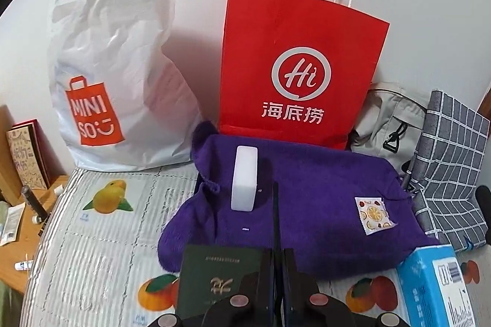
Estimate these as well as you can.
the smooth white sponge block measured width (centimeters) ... 3
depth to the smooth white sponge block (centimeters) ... 28
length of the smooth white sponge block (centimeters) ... 9
